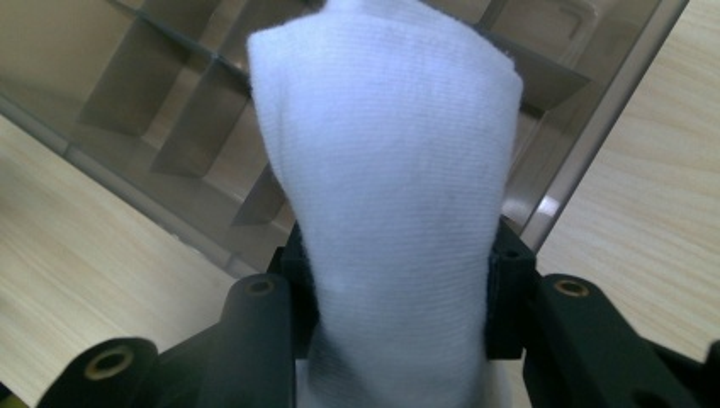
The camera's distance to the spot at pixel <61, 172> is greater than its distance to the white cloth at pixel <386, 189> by 21 centimeters.
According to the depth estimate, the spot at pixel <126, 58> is 22 centimeters from the camera.
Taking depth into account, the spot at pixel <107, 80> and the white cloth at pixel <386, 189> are 23 centimeters apart.
